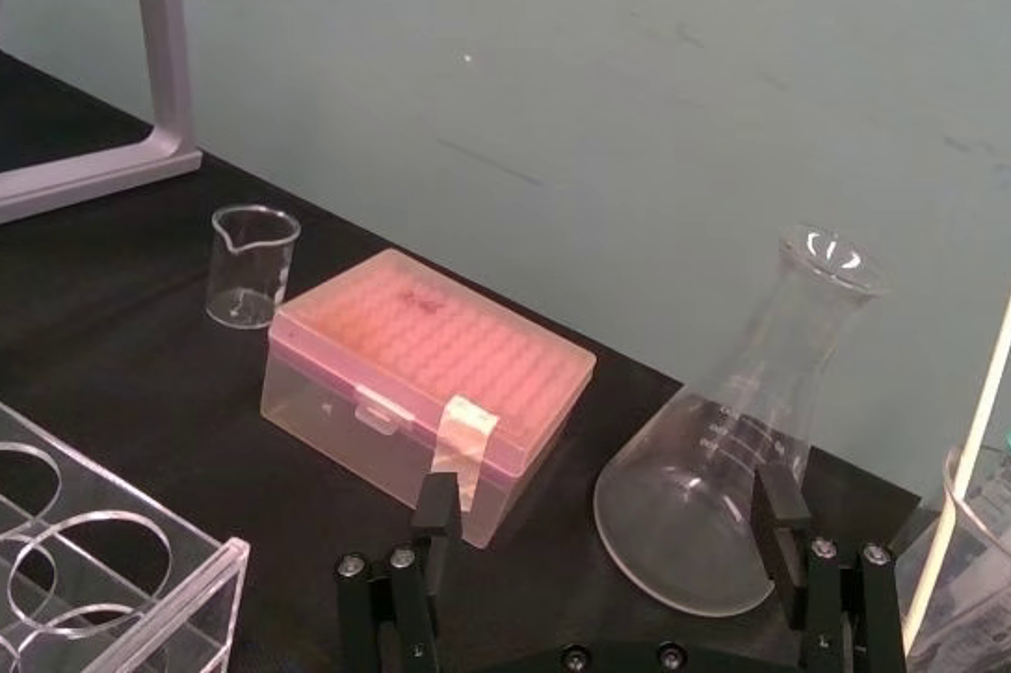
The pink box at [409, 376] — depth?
approx. 285 mm
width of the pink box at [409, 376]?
approx. 116 mm
